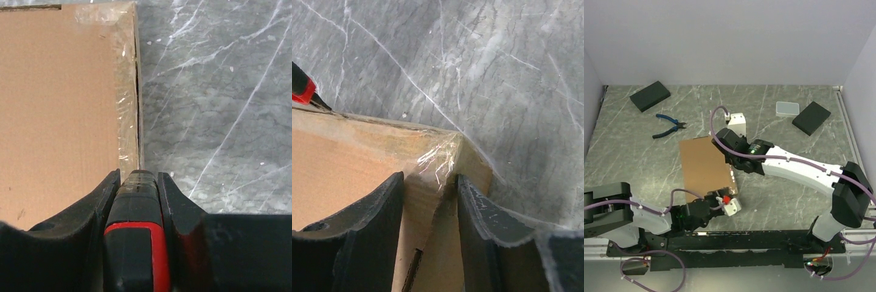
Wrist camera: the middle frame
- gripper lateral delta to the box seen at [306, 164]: Left by 9.8 centimetres
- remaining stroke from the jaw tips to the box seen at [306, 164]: 3.4 centimetres
